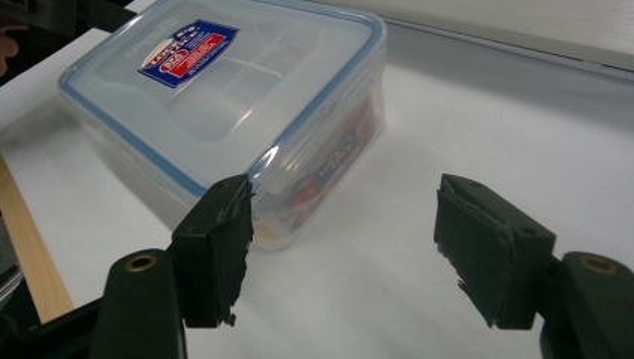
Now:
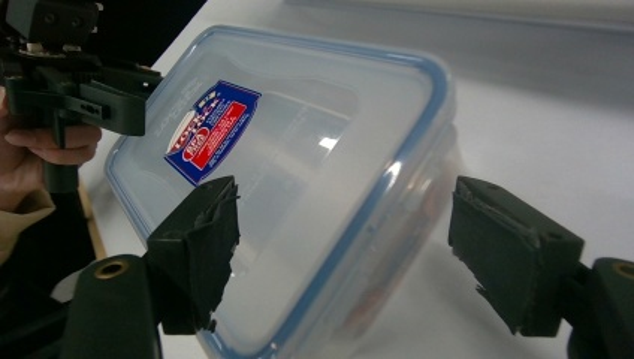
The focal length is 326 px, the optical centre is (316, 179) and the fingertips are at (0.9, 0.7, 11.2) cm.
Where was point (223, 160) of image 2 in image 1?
[202, 70]
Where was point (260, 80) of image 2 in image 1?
[237, 21]
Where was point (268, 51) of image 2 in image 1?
[244, 3]
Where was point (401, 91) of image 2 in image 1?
[348, 34]
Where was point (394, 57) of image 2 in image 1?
[345, 14]
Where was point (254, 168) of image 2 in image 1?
[232, 74]
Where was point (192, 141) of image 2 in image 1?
[169, 59]
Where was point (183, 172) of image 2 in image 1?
[159, 80]
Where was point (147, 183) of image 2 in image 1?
[115, 91]
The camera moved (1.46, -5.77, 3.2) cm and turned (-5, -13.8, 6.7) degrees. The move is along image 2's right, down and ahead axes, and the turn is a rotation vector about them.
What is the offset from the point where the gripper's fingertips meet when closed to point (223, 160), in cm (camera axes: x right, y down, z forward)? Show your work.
Match in image 1: (202, 70)
Lens distortion: small
With the camera's turn undone = (202, 70) rotated by (5, 13.8, -6.7) degrees = (269, 54)
Parallax in y = 54 - 160 = -106 px
Pixels from centre = 54 - 179 = -125 px
Depth = (focal length * move down - pixels from centre * move ahead) / parallax = (326 * (-5.77) - (-125) * 3.2) / (-106) = (-1881.02 - (-400)) / (-106) = -1481.02 / (-106) = 14.0 cm
Right of the camera = (x - centre x) * depth / focal length = (223 - 316) * 14.0 / 326 = -4.0 cm
Down from the camera = (y - centre y) * depth / focal length = (160 - 179) * 14.0 / 326 = -0.8 cm
Offset = (right, down, depth) - fingertips = (-4.0, -0.8, 14.0) - (0.9, 0.7, 11.2) = (-4.9, -1.5, 2.8) cm
Between the fingers? no
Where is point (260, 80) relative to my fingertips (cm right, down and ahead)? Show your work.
Match in image 1: (237, 21)
Lens distortion: small
With the camera's turn undone = (237, 21) rotated by (5, 13.8, -6.7) degrees = (296, -3)
Parallax in y = -3 - 80 = -83 px
Pixels from centre = -3 - 179 = -182 px
Depth = (focal length * move down - pixels from centre * move ahead) / parallax = (326 * (-5.77) - (-182) * 3.2) / (-83) = (-1881.02 - (-582.4)) / (-83) = -1298.62 / (-83) = 15.6 cm
Right of the camera = (x - centre x) * depth / focal length = (260 - 316) * 15.6 / 326 = -2.7 cm
Down from the camera = (y - centre y) * depth / focal length = (80 - 179) * 15.6 / 326 = -4.7 cm
Offset = (right, down, depth) - fingertips = (-2.7, -4.7, 15.6) - (0.9, 0.7, 11.2) = (-3.6, -5.4, 4.4) cm
Between the fingers? no
